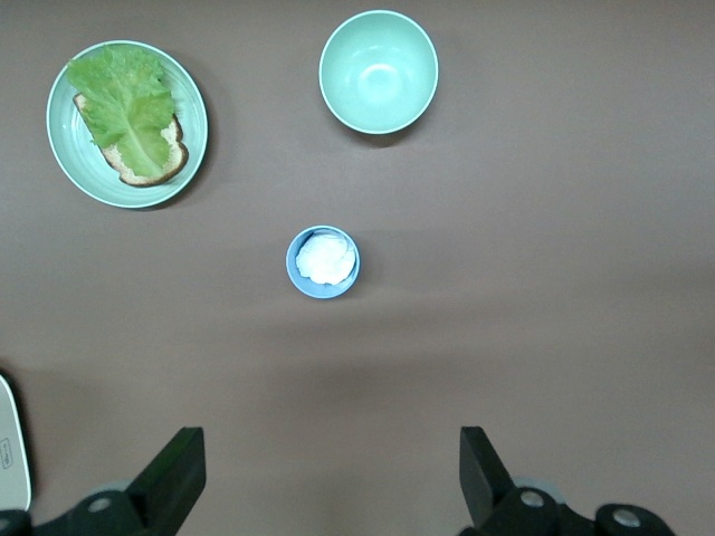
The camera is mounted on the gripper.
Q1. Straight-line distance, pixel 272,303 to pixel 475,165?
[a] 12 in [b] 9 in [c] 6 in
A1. [a] 12 in

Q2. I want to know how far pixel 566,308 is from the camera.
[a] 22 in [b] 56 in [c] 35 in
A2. [a] 22 in

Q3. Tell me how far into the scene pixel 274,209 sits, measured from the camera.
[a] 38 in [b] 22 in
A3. [b] 22 in

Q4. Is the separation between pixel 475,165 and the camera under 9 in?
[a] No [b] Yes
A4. [a] No

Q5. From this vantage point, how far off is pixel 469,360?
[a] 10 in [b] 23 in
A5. [b] 23 in

